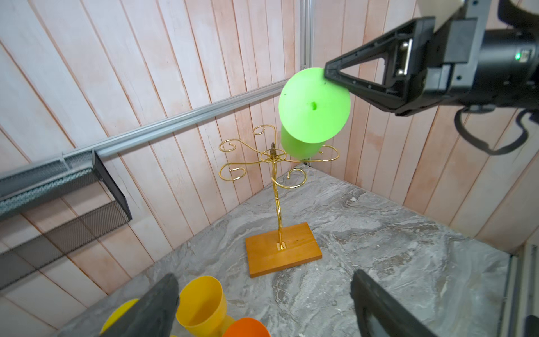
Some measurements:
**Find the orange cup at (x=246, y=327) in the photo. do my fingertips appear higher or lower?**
higher

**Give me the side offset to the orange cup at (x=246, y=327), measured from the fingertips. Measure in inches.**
left: 1.1 inches

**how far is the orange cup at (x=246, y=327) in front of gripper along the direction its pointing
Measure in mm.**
116 millimeters

